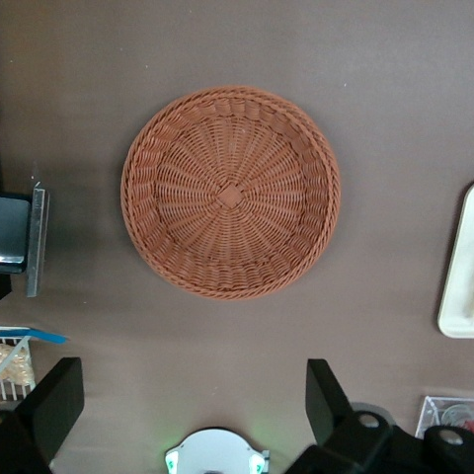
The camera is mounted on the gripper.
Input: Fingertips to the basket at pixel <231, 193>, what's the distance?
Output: Estimated at 40.7 centimeters.
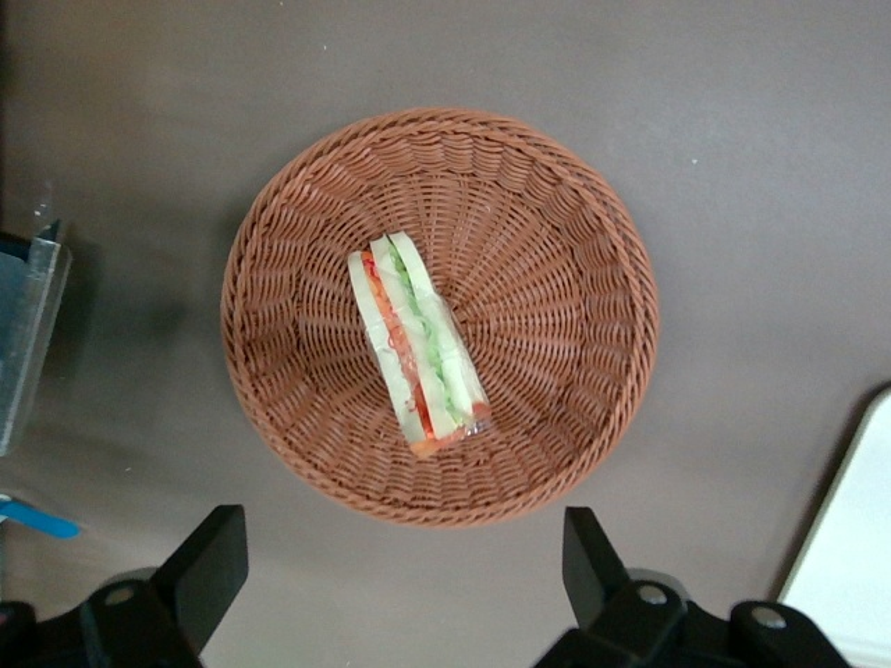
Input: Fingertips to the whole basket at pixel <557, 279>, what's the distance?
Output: Estimated at 26.0 centimeters.
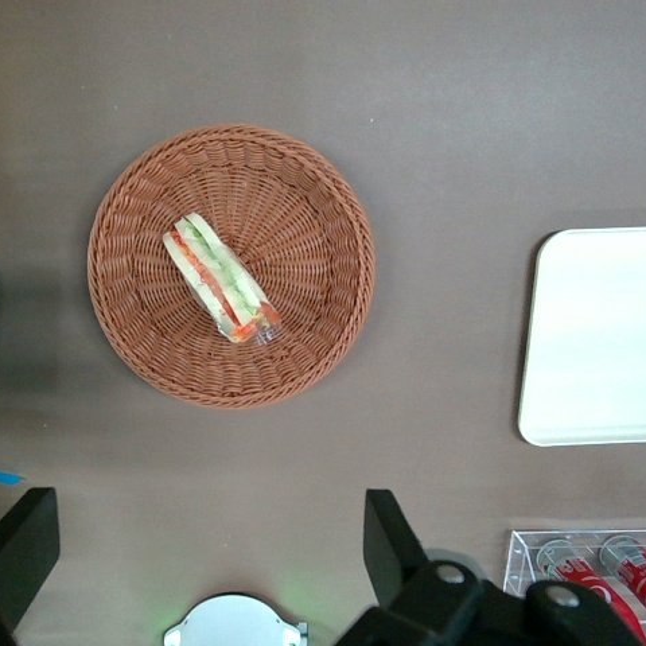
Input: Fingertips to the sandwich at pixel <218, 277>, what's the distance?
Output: Estimated at 34.7 centimeters.
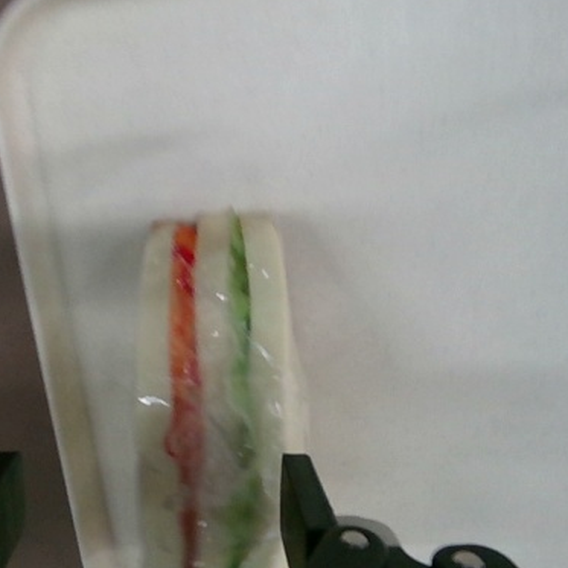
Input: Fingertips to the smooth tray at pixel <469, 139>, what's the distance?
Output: Estimated at 15.0 centimeters.
